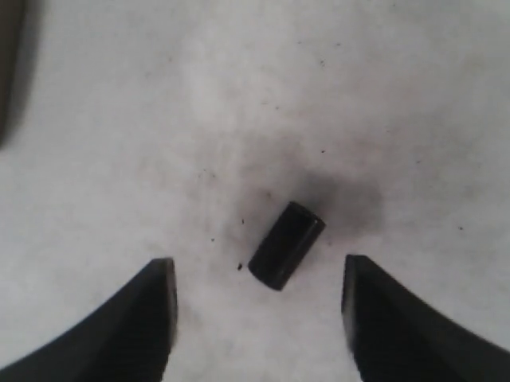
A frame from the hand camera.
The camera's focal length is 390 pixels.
What's the range from the camera to the short black sleeve? Reply in plain English.
The estimated depth of the short black sleeve from the camera is 6.0 in.

The short black sleeve — real length? Reply in plain English.
The span of the short black sleeve along its longest direction is 1.3 in.

Across, is the short black sleeve bigger than 1.1 in? Return a boolean.
False

